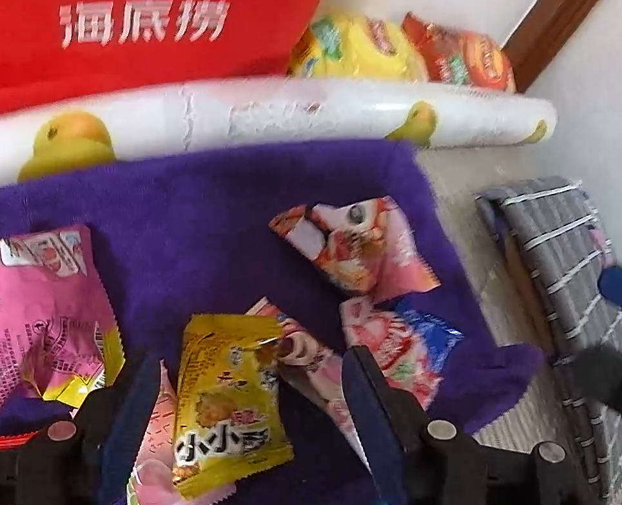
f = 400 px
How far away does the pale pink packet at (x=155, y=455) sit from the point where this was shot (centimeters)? I'd say 14.3 cm.
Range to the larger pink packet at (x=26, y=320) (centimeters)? Maybe 12.0 cm.
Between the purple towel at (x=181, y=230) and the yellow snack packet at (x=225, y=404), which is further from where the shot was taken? The purple towel is farther.
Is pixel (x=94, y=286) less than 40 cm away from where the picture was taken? yes
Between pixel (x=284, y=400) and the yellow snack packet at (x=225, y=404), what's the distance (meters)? Roughly 0.056 m in a straight line.
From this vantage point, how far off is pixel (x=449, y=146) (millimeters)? Looks like 372 mm.
